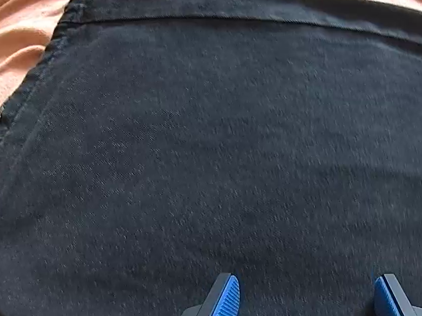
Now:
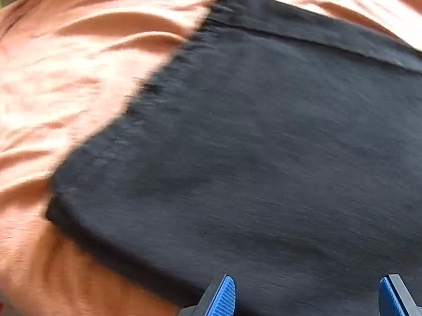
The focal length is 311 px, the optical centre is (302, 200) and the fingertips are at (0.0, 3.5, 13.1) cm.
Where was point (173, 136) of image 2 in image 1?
[17, 173]
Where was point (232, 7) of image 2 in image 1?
[86, 1]
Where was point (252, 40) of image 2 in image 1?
[104, 33]
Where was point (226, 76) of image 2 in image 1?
[70, 86]
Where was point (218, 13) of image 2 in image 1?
[71, 12]
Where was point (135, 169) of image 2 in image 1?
out of view
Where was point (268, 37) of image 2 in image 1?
[121, 25]
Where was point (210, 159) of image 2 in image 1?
[48, 192]
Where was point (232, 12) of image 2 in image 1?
[85, 7]
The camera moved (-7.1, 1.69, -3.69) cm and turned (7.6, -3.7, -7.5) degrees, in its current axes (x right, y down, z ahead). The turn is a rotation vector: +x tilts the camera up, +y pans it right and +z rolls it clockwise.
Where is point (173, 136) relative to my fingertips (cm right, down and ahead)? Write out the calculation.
Same point in image 1: (17, 173)
Lens distortion: too large to triangulate
Depth ≈ 16.4 cm
Right of the camera ≈ -7.4 cm
Down from the camera ≈ -3.6 cm
From the fingertips = (right, down, depth) − fingertips = (-7.4, -3.6, 16.4) − (0.0, 3.5, 13.1) = (-7.4, -7.1, 3.3) cm
Between the fingers? no
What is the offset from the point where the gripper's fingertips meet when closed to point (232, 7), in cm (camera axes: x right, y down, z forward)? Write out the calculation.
Same point in image 1: (86, 1)
Lens distortion: too large to triangulate
Depth ≈ 22.1 cm
Right of the camera ≈ -5.9 cm
Down from the camera ≈ -16.3 cm
From the fingertips = (right, down, depth) − fingertips = (-5.9, -16.3, 22.1) − (0.0, 3.5, 13.1) = (-5.9, -19.8, 9.0) cm
Between the fingers? no
